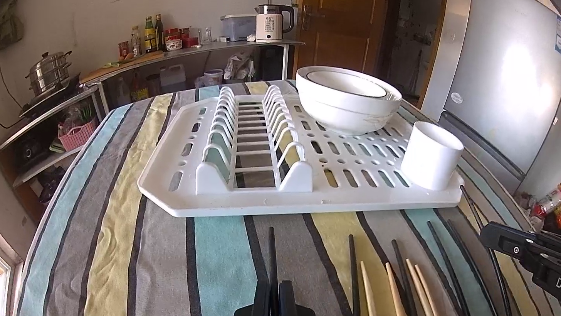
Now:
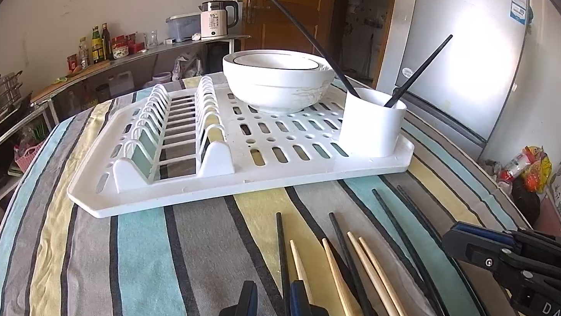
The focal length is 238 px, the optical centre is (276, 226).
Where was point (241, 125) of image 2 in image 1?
[311, 142]
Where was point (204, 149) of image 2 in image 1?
[282, 164]
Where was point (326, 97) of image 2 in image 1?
[388, 122]
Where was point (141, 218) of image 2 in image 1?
[220, 223]
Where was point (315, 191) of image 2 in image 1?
[381, 218]
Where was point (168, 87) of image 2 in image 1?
[234, 90]
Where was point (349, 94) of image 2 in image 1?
[414, 127]
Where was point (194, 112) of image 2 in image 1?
[264, 120]
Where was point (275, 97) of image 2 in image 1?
[345, 119]
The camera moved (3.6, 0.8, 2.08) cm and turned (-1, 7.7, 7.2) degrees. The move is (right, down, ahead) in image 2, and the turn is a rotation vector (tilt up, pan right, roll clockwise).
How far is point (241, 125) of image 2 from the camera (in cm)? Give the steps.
In image 1: (311, 142)
Lens distortion: too large to triangulate
Estimated depth ≈ 27.7 cm
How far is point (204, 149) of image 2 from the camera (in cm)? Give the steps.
In image 1: (282, 164)
Lens distortion: too large to triangulate
Estimated depth ≈ 21.8 cm
